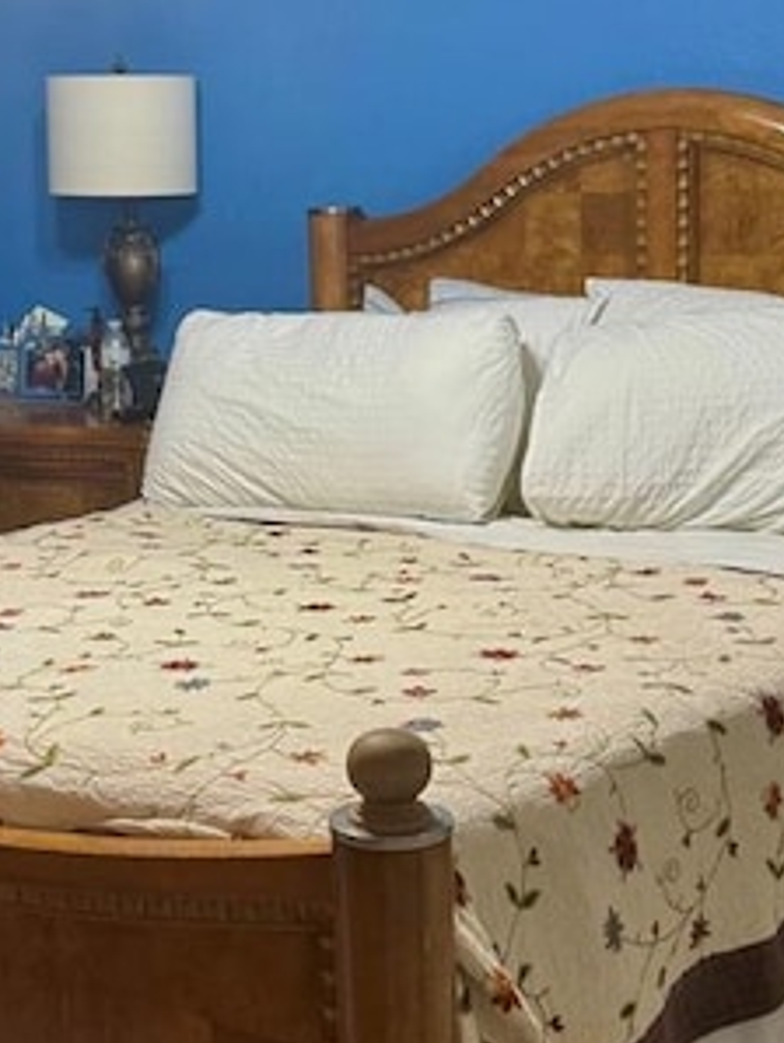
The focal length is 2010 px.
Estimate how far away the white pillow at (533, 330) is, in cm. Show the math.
Edges: (432, 280), (546, 364)
Physical span ≈ 25.7 cm
Span in the image = √((546 − 432)² + (364 − 280)²) = 142 px
Distance = focal length × physical span ÷ span in the image = 2010 × 25.7 ÷ 142 = 363.8 cm
